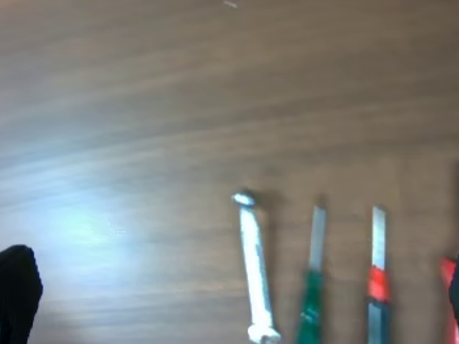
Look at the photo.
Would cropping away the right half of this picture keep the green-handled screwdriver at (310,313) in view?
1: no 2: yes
1
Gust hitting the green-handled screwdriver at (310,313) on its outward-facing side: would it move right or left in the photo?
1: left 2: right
1
